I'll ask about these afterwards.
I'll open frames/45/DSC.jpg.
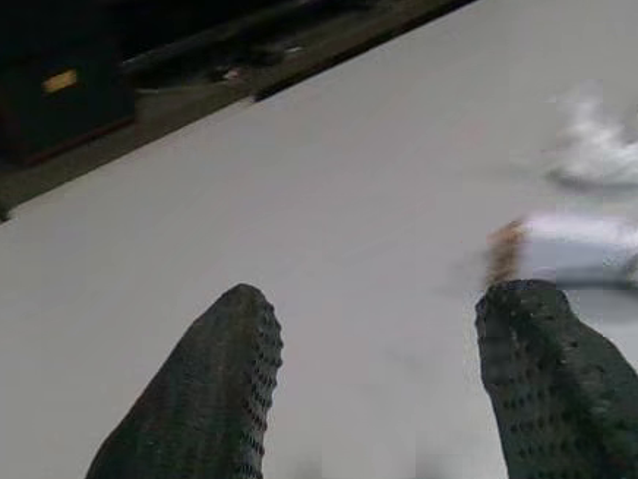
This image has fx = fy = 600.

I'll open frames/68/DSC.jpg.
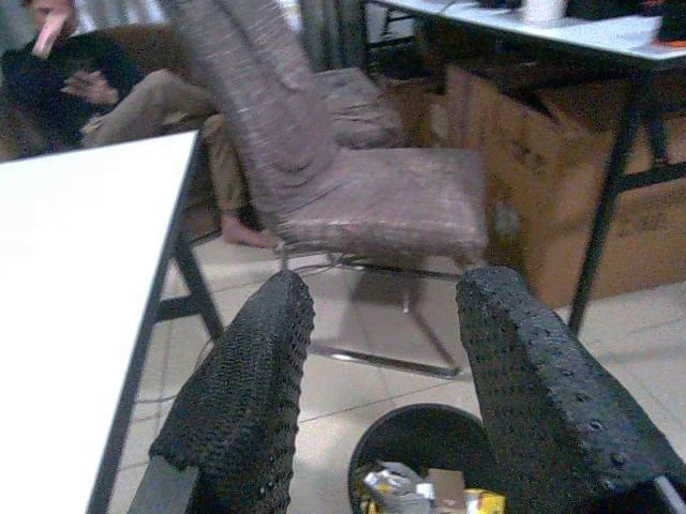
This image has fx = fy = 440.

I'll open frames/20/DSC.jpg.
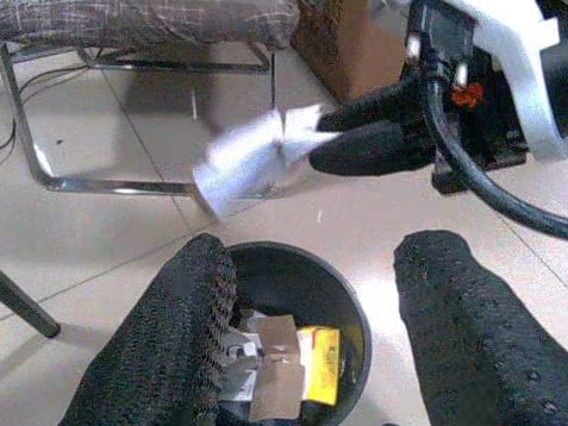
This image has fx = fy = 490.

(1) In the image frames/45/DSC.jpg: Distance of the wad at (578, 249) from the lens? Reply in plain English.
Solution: 28.0 centimetres or so.
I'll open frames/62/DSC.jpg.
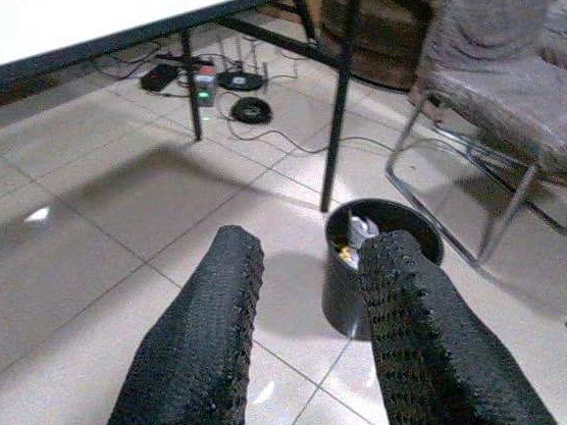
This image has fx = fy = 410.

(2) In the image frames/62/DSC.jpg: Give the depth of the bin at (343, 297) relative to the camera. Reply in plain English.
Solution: Looks like 88.0 centimetres.
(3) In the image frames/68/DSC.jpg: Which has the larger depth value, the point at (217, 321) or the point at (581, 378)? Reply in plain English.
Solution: The point at (217, 321), it's more distant.
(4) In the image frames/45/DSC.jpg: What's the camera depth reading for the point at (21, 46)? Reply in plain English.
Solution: It's roughly 86.7 centimetres from the lens.
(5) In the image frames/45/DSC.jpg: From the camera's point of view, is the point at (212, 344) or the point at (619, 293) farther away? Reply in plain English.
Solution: That would be the point at (619, 293).
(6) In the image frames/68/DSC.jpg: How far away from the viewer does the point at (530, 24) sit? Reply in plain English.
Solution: That's 90.2 centimetres.
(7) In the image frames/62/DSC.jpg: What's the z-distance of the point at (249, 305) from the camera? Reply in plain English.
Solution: That's 7.5 centimetres.
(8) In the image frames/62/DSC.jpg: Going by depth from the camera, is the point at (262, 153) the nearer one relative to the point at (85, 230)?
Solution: no
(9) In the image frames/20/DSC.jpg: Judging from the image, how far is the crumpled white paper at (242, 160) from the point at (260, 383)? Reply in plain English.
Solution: 46.2 centimetres
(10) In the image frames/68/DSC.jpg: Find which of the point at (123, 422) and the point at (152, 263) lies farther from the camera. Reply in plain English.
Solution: Farther: the point at (152, 263)
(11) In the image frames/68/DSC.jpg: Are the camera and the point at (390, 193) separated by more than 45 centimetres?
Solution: yes
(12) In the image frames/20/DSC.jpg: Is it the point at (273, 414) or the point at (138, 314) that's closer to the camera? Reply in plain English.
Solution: The point at (138, 314) is closest.
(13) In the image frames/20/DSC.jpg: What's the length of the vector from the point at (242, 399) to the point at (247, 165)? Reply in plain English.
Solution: My estimate is 46.6 centimetres.
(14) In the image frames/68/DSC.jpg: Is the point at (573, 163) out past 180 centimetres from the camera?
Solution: no
